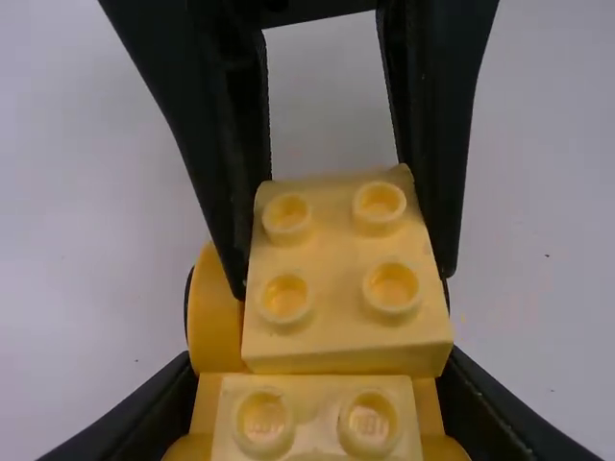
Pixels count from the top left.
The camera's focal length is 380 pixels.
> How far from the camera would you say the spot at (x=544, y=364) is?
10.0 centimetres
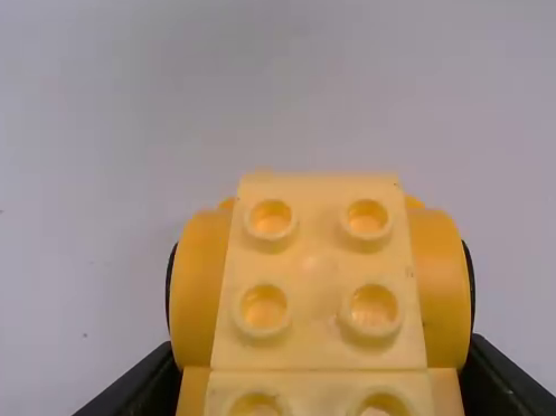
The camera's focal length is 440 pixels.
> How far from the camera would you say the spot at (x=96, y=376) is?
10.7 centimetres
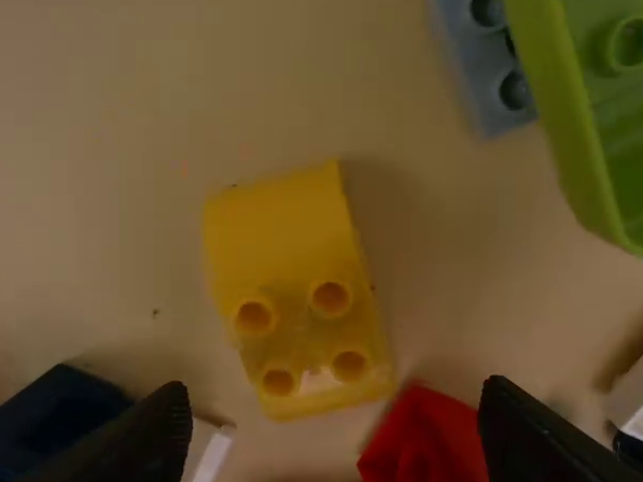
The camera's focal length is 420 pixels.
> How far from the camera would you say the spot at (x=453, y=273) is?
11.6 centimetres
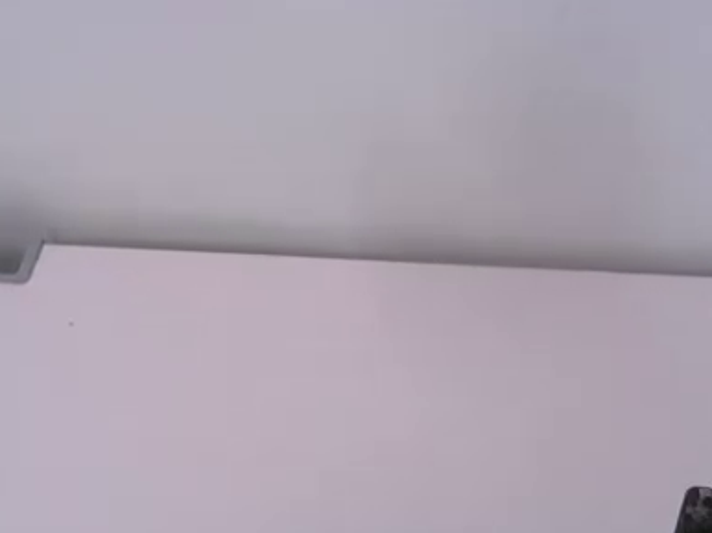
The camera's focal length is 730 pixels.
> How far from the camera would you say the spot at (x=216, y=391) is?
38.6 centimetres
